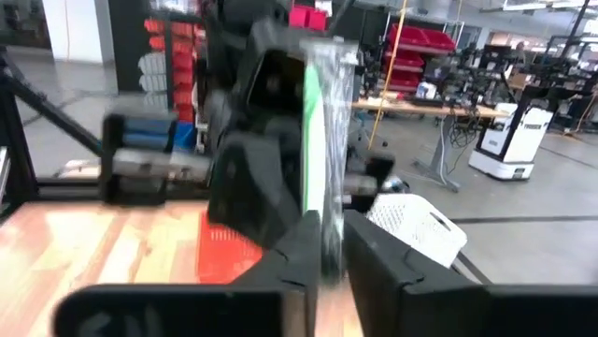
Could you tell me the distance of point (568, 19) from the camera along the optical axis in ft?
14.75

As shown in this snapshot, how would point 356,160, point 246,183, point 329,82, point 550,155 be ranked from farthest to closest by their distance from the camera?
1. point 550,155
2. point 356,160
3. point 246,183
4. point 329,82

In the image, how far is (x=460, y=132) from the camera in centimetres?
313.7

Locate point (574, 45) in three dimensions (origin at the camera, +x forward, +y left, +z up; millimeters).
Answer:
(3313, -3031, 1378)

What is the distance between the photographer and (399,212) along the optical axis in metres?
0.59

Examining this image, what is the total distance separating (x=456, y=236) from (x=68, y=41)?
5942mm

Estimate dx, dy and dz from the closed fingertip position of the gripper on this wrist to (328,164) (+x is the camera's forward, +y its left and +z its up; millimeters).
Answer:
(3, 0, 21)

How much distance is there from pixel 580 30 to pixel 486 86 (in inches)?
51.44

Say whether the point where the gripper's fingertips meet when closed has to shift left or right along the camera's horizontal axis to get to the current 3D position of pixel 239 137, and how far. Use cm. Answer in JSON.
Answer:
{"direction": "left", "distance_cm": 4.2}

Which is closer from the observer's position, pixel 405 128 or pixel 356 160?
pixel 356 160

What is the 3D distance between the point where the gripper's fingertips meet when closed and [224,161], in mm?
72

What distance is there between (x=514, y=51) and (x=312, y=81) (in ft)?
15.81

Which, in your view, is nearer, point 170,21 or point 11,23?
point 170,21

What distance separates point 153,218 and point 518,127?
3.57 meters

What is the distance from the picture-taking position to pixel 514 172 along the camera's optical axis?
3.28 meters

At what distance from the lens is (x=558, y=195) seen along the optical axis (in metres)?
3.10

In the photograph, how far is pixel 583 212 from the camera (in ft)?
9.20

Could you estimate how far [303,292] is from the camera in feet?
0.17

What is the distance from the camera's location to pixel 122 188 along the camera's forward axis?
0.546ft

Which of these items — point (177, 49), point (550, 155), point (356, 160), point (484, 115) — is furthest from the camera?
point (550, 155)

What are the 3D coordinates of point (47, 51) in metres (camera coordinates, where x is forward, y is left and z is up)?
(4.799, 4.067, 1.895)

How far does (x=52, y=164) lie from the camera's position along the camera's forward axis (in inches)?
92.26

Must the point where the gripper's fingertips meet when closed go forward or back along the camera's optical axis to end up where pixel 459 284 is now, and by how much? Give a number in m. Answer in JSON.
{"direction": "back", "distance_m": 0.052}

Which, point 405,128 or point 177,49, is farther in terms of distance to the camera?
point 405,128

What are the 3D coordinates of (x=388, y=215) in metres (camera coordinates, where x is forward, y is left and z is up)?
(0.583, -0.170, -0.088)

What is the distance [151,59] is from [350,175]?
2.65 metres

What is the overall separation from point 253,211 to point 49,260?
46.0cm
